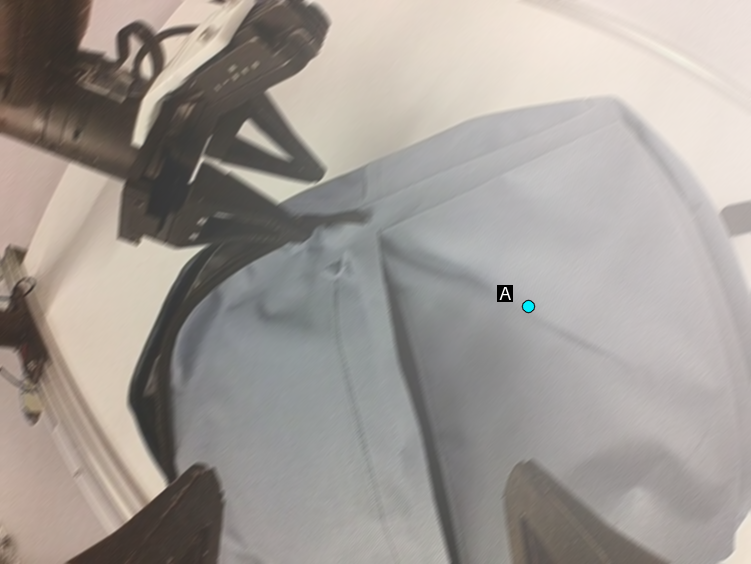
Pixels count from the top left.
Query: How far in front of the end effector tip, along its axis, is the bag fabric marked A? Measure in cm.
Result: 9.6
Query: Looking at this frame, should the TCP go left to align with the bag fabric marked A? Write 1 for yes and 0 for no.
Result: 0
